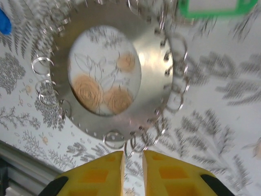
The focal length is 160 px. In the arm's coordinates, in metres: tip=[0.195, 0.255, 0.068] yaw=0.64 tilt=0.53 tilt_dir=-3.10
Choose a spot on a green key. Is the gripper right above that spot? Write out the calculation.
Green key: at (210, 7)
Going straight down, the gripper lands at: (160, 128)
Offset right in the image ≈ 0.037 m
Offset up in the image ≈ 0.095 m
Image right, in the arm's axes = (cos(yaw), sin(yaw)) = (cos(0.64), sin(0.64)) = (0.802, 0.597)
Image up, in the arm's axes = (-sin(yaw), cos(yaw)) = (-0.597, 0.802)
Move = offset right × image right + offset up × image up = 0.037 × (0.802, 0.597) + 0.095 × (-0.597, 0.802) = (-0.027, 0.098) m
Goal = tip + move = (0.195, 0.255) + (-0.027, 0.098) = (0.168, 0.353) m
Length of the move = √((-0.027)² + 0.098²) = 0.102 m
Lined up (within 0.02 m)? 0.102 ≥ 0.02, so no
